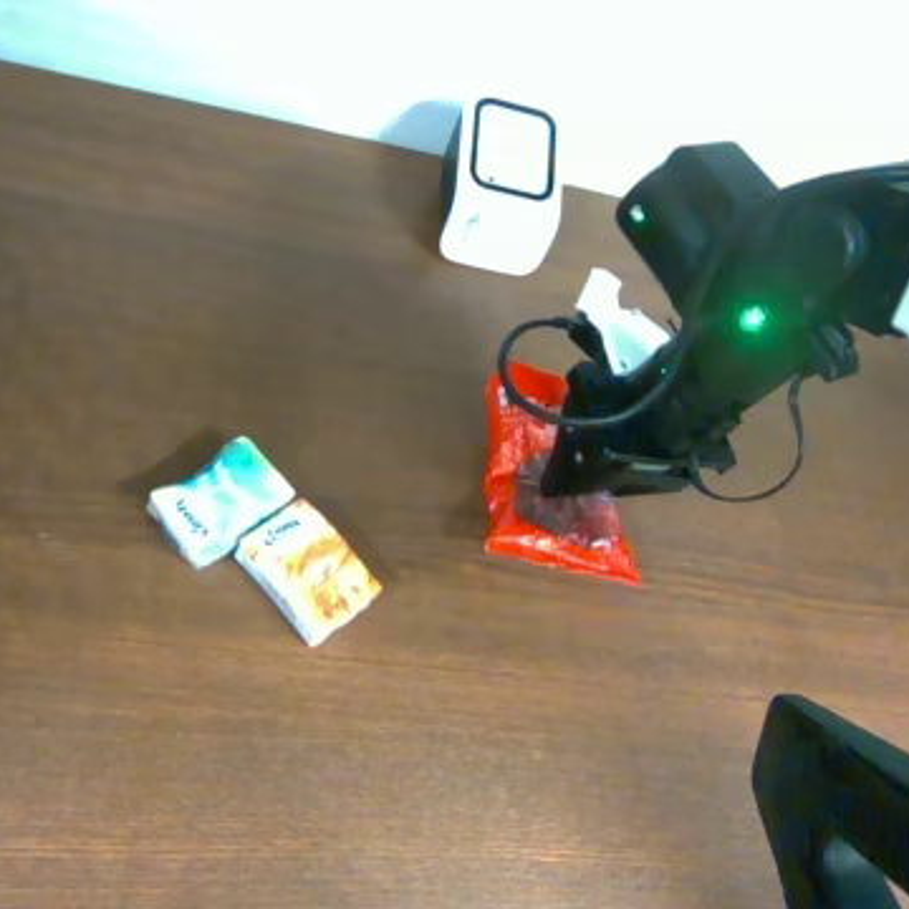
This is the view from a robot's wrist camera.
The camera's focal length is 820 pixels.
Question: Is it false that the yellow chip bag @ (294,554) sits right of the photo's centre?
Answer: yes

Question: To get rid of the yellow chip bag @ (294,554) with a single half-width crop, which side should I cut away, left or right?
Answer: left

